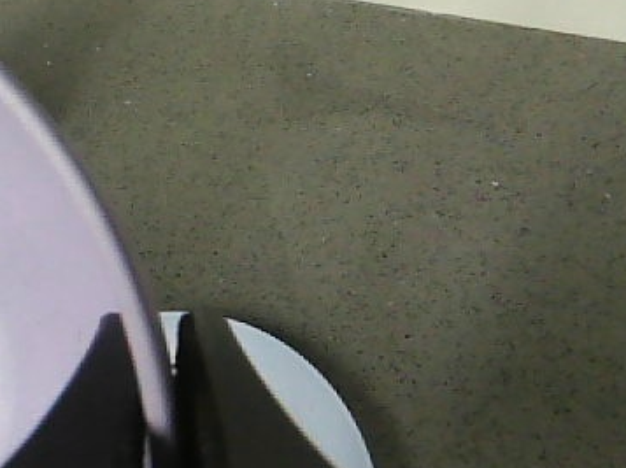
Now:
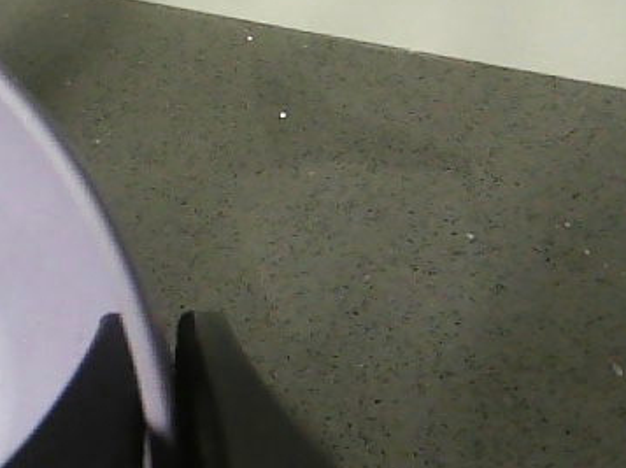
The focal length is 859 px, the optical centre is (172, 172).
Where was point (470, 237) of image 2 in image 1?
[495, 184]
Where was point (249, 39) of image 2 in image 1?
[275, 5]
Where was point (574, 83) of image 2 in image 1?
[593, 40]
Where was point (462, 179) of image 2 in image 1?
[485, 131]
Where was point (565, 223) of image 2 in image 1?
[586, 170]
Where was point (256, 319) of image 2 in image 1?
[288, 263]
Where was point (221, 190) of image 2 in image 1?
[251, 145]
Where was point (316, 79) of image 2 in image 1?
[341, 41]
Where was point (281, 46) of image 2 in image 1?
[306, 10]
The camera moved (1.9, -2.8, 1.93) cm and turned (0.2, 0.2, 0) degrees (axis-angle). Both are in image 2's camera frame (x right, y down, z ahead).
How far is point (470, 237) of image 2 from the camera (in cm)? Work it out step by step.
Same point in image 1: (495, 184)
Lens distortion: small
With the camera's turn undone = (495, 184) rotated by (-0.2, -0.2, 0) degrees = (492, 187)
Disparity in y = 187 - 237 = -50 px
Pixels from centre = 187 - 172 = 15 px
Depth = (focal length × move down - pixels from centre × move ahead) / disparity = (859 × (-2.8) - 15 × 1.93) / (-50) = (-2405.2 - 28.95) / (-50) = -2434.15 / (-50) = 48.7 cm
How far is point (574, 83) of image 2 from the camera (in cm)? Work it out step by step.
Same point in image 1: (593, 40)
Lens distortion: small
With the camera's turn undone = (593, 40) rotated by (-0.2, -0.2, 0) degrees = (589, 43)
Disparity in y = 43 - 83 = -40 px
Pixels from centre = 43 - 172 = -129 px
Depth = (focal length × move down - pixels from centre × move ahead) / disparity = (859 × (-2.8) - (-129) × 1.93) / (-40) = (-2405.2 - (-248.97)) / (-40) = -2156.23 / (-40) = 53.9 cm
